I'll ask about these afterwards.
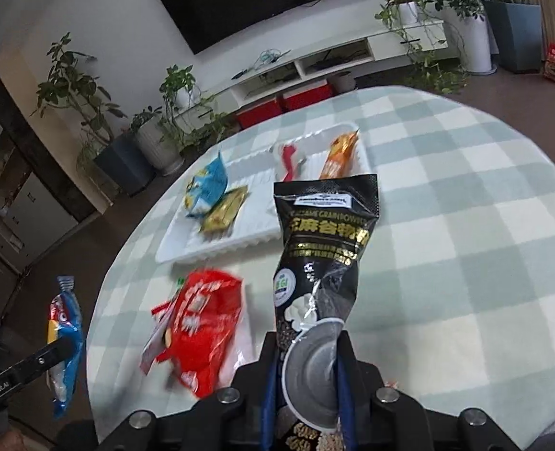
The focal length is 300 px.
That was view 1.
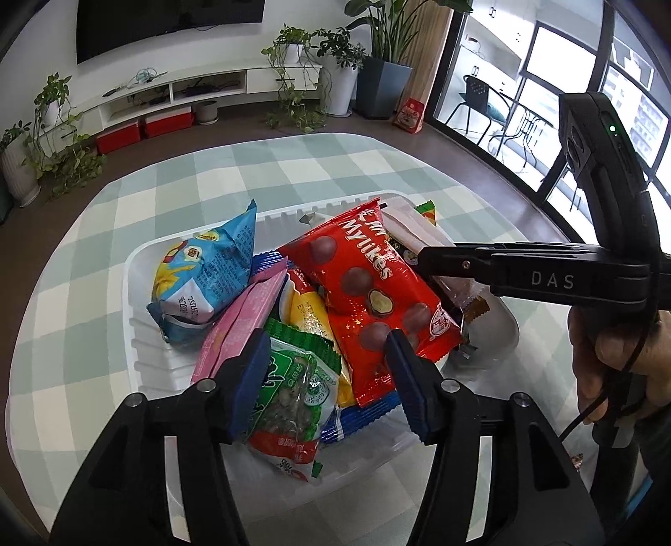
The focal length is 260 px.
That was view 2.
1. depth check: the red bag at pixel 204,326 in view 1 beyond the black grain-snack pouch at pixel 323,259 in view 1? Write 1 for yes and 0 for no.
1
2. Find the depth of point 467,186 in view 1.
Point 467,186 in view 1 sits about 255 millimeters away.
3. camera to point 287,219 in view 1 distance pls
Its depth is about 131 millimeters.
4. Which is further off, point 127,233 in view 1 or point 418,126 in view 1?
The more distant is point 127,233 in view 1.
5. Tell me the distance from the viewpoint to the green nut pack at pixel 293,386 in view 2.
The camera is 129 millimeters from the green nut pack at pixel 293,386 in view 2.
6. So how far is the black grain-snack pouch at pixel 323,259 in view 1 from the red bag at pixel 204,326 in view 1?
Somewhere around 139 millimeters.
